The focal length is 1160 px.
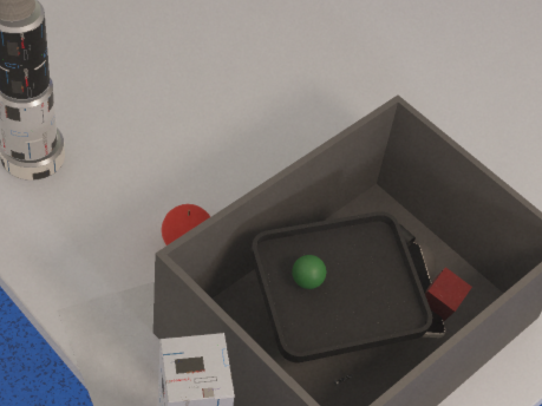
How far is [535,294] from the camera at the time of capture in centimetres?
139.3

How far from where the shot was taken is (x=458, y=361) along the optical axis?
133.2 cm

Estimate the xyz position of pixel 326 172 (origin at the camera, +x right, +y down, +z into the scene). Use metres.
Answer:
(0.070, -0.038, 1.467)

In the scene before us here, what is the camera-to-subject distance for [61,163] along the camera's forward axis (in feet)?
5.171

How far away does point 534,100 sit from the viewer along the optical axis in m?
1.749

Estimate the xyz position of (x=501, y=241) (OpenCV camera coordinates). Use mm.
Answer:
(293, 49, 1465)

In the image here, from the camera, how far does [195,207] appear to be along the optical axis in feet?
4.883

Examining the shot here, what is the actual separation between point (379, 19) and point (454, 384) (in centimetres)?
67.0

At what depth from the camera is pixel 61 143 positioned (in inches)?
61.60

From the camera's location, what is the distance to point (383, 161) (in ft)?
5.160

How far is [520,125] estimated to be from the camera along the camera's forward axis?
1.714 metres

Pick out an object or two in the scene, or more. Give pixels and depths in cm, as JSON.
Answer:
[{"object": "can", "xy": [26, 124], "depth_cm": 147.8}, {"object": "tray", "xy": [351, 290], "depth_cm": 136.7}, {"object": "cube", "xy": [446, 293], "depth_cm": 136.4}]
